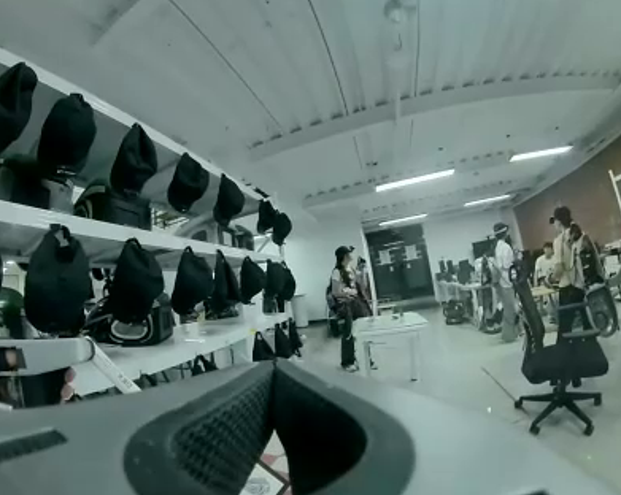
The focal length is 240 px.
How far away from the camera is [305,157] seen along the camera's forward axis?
3.162 metres

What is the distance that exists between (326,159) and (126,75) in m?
2.588

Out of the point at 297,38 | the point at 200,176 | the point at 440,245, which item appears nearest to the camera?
the point at 200,176

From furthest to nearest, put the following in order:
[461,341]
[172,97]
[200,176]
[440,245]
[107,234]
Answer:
[440,245], [461,341], [172,97], [200,176], [107,234]

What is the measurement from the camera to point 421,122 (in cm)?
265.2

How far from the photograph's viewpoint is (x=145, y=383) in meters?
0.553

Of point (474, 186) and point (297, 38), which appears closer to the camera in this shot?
point (297, 38)

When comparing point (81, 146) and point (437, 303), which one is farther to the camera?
point (437, 303)

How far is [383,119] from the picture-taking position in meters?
2.264

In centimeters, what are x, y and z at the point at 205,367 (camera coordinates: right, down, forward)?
(-38.1, 45.3, 78.5)

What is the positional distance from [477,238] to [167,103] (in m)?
5.537

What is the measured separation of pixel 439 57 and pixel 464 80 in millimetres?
492

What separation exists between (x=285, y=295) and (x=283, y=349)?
39.1 centimetres

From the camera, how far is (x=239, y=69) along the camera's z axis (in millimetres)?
1565

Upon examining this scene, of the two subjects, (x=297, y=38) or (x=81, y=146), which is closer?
(x=81, y=146)

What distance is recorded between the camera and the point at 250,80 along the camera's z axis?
1706mm

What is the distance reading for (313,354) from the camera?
11.904ft

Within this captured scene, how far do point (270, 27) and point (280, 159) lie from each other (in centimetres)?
184.9

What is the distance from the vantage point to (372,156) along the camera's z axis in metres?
3.387

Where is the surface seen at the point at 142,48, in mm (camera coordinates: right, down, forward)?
(-1101, -1384, 1101)

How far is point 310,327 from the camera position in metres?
4.739

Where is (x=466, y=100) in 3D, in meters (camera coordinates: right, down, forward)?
(1.612, -1.459, 2.031)

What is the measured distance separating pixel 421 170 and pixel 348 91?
2597 millimetres
